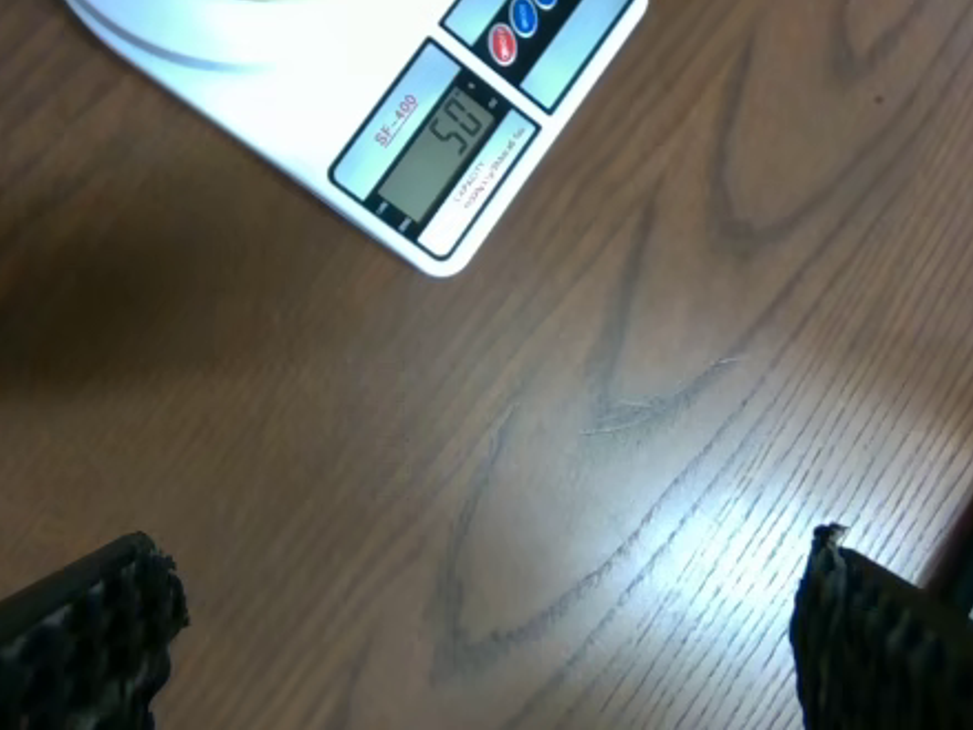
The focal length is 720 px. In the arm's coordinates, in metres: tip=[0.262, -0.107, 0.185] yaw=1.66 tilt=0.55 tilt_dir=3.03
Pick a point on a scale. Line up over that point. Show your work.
Scale: at (403, 85)
Going straight down, the gripper lands at: (432, 455)
Offset right in the picture ≈ -0.014 m
Offset up in the picture ≈ 0.141 m
Picture right, in the arm's axes = (cos(yaw), sin(yaw)) = (cos(1.66), sin(1.66)) = (-0.089, 0.996)
Picture up, in the arm's axes = (-sin(yaw), cos(yaw)) = (-0.996, -0.089)
Move = offset right × picture right + offset up × picture up = -0.014 × (-0.089, 0.996) + 0.141 × (-0.996, -0.089) = (-0.139, -0.026) m
Goal = tip + move = (0.262, -0.107) + (-0.139, -0.026) = (0.123, -0.133) m
Length of the move = √((-0.139)² + (-0.026)²) = 0.141 m
Lined up to begin with (within 0.02 m)? 0.141 ≥ 0.02, so no
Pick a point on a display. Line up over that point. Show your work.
Display: at (456, 129)
Going straight down, the gripper lands at: (432, 455)
Offset right in the picture ≈ 0.007 m
Offset up in the picture ≈ 0.126 m
Picture right, in the arm's axes = (cos(yaw), sin(yaw)) = (cos(1.66), sin(1.66)) = (-0.089, 0.996)
Picture up, in the arm's axes = (-sin(yaw), cos(yaw)) = (-0.996, -0.089)
Move = offset right × picture right + offset up × picture up = 0.007 × (-0.089, 0.996) + 0.126 × (-0.996, -0.089) = (-0.126, -0.004) m
Goal = tip + move = (0.262, -0.107) + (-0.126, -0.004) = (0.136, -0.111) m
Length of the move = √((-0.126)² + (-0.004)²) = 0.126 m
Lined up to begin with (within 0.02 m)? 0.126 ≥ 0.02, so no
